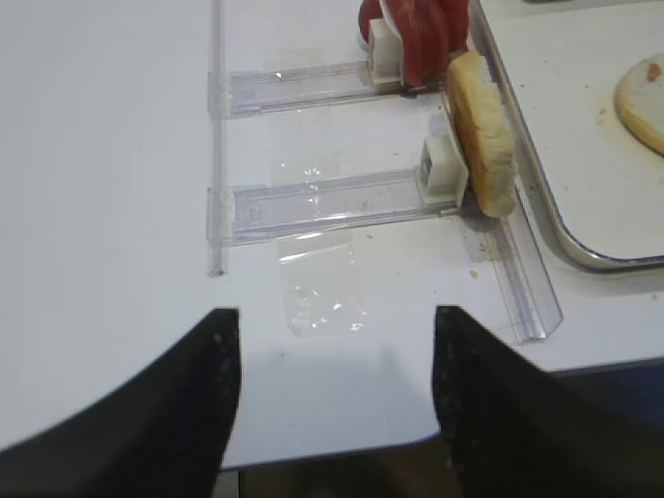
- Which one's further back, the spot at [619, 459] or the spot at [241, 118]?
- The spot at [241, 118].
- How far into the scene is the spot at [514, 88], counting from the camera?
- 391 millimeters.
- Let me know the depth of the spot at [227, 172].
- 383 millimeters.
- Taking depth into account, what's the distance between the spot at [170, 286] and the spot at [405, 289]?
- 155 millimeters.
